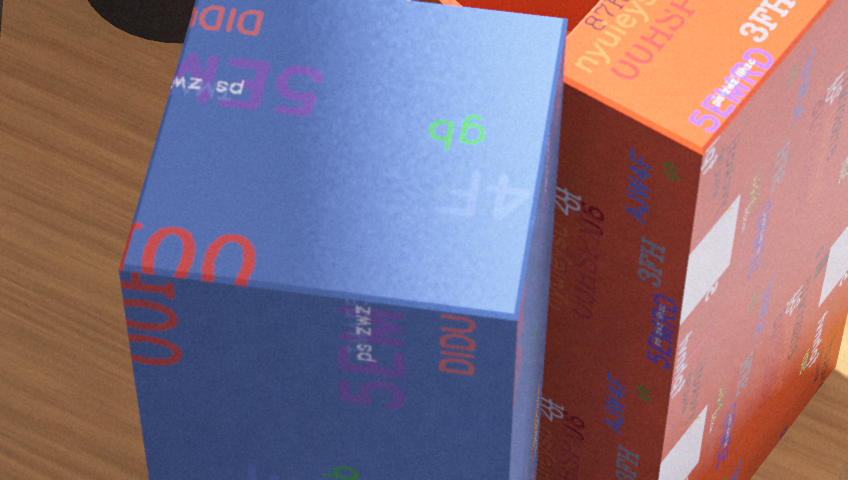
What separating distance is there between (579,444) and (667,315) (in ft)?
0.206

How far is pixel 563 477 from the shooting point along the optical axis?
1.904ft

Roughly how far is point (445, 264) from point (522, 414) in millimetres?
60

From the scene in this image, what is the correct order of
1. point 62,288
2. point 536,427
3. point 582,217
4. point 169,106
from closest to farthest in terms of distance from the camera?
point 169,106
point 582,217
point 536,427
point 62,288

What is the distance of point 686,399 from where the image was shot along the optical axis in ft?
1.784

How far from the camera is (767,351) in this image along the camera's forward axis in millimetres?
583

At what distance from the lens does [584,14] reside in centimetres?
71.0

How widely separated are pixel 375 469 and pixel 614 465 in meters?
0.107

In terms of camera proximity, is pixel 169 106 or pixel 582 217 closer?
pixel 169 106

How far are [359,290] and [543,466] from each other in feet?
0.532

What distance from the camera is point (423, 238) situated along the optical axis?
0.437m

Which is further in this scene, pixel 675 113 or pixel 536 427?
pixel 536 427

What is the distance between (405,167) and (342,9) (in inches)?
1.51

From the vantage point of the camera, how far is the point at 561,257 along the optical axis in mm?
522

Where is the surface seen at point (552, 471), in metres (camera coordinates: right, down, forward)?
(0.029, 0.051, 0.581)

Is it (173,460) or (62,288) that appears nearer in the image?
(173,460)

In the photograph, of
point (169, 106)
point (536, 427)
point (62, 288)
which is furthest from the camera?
point (62, 288)

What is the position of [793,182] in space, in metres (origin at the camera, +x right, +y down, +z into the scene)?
(0.075, -0.012, 0.533)

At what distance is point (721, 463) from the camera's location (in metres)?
0.597

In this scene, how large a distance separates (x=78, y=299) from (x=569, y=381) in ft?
0.537

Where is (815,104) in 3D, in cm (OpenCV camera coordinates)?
(7.8, -2.7, 51.9)

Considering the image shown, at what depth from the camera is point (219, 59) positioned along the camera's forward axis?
0.462 metres

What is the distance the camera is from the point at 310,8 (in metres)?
0.469
